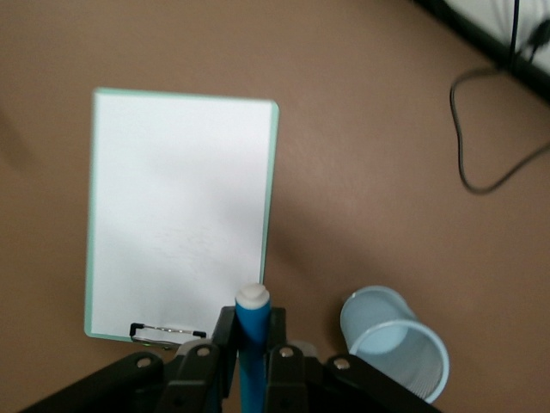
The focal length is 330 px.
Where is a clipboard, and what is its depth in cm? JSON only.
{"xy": [182, 168], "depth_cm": 39.6}
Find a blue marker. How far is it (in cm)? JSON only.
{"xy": [253, 303], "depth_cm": 14.6}
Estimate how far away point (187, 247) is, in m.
0.40
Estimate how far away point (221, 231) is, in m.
0.40
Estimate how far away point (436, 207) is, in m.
0.38
